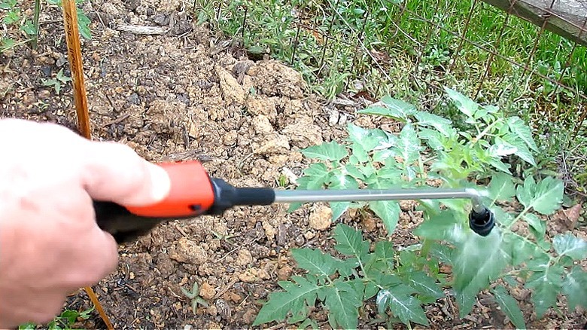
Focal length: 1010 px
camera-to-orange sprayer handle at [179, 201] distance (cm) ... 75.4
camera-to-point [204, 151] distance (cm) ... 127.0
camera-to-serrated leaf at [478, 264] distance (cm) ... 88.4
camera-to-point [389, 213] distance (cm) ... 95.1
